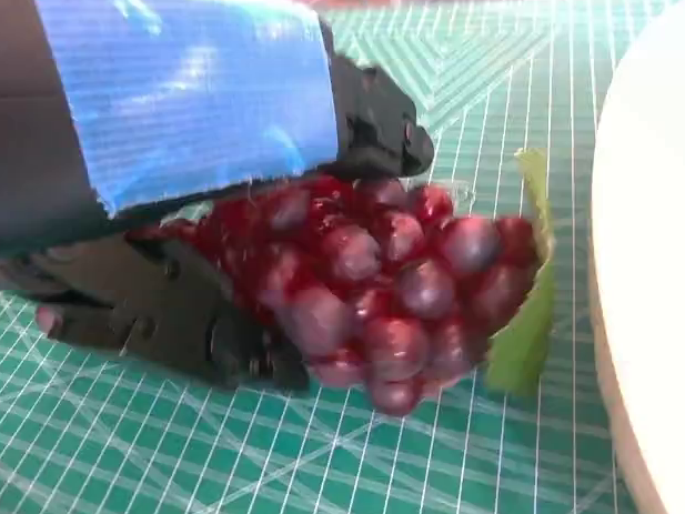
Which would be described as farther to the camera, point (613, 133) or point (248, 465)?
point (248, 465)

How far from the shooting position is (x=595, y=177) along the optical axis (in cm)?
9.6

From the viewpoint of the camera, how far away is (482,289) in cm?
10.9

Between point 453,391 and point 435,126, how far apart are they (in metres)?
0.14

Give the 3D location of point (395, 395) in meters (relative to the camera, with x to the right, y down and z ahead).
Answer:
(0.014, 0.036, 0.112)

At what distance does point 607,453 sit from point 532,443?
0.02 meters

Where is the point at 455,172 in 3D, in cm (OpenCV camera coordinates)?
(5.0, -3.7, 19.2)

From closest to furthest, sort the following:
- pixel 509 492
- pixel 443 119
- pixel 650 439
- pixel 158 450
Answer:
1. pixel 650 439
2. pixel 509 492
3. pixel 158 450
4. pixel 443 119

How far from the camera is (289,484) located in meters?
0.12

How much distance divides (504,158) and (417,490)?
14.0cm

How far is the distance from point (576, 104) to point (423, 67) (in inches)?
3.43

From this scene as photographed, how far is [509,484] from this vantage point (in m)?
0.11

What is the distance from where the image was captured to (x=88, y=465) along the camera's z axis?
5.54 inches

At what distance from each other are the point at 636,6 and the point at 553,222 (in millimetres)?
181

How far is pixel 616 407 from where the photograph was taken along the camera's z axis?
0.08 m

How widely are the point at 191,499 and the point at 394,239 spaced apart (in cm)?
9.7

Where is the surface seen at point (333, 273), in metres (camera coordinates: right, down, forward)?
(-0.002, 0.004, 0.109)

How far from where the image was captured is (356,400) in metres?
0.14

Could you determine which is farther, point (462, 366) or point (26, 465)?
point (26, 465)

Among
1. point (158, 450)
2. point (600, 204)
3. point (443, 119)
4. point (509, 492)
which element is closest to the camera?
point (600, 204)

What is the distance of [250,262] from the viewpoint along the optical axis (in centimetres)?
10.7

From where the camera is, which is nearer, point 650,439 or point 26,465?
point 650,439

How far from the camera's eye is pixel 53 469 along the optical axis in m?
0.14
